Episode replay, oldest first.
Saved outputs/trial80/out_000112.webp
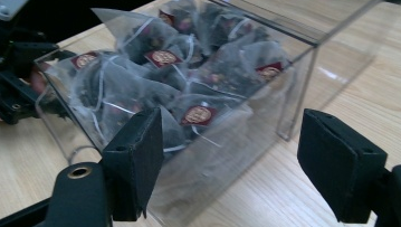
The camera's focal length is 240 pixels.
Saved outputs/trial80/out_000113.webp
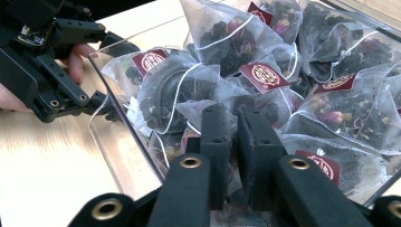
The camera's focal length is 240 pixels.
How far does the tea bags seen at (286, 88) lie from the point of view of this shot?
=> 12.4 cm.
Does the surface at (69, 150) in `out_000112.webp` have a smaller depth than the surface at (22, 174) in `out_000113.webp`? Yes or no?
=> No.
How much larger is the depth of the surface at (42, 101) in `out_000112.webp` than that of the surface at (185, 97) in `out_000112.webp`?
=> 7.3 cm.
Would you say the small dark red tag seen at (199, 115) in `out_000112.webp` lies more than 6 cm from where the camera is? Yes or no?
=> Yes.
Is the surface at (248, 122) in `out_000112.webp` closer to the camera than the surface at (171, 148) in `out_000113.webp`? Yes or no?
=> No.
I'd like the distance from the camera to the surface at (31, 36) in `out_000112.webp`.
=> 28.7 cm.
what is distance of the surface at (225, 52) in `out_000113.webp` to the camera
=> 13.8 cm.
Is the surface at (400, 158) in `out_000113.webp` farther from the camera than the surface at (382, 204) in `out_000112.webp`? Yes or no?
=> Yes.
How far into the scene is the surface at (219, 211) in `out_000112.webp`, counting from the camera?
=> 19.5 cm.
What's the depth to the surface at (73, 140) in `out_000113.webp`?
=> 22.3 cm.
